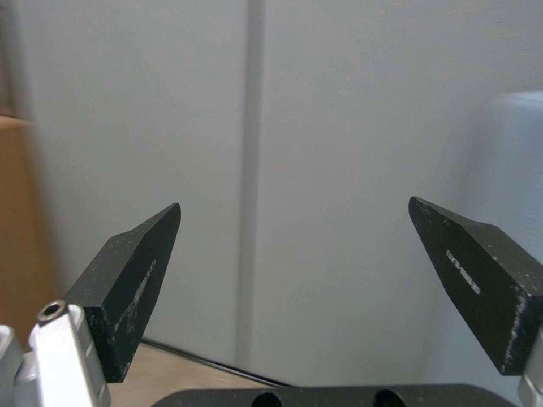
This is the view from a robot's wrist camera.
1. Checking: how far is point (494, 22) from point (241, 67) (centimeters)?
roughly 39.1cm
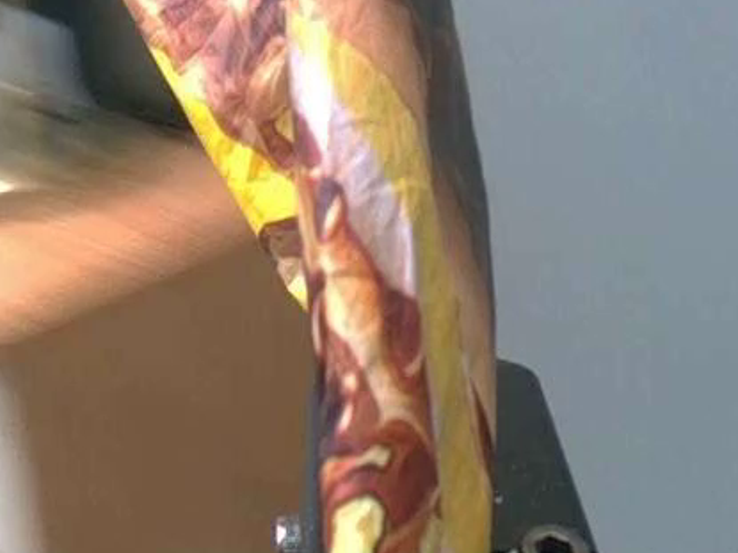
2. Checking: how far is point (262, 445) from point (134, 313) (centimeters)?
roughly 16.7cm
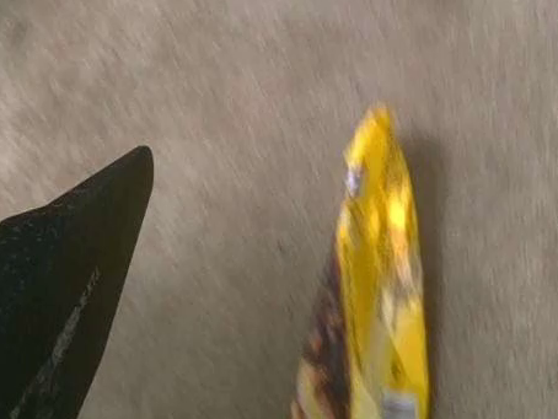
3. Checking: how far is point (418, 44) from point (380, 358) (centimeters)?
roughly 16.1cm
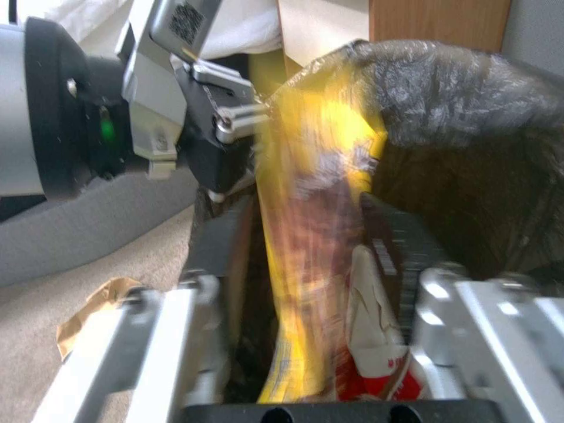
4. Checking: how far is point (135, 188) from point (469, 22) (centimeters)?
roughly 81.1cm
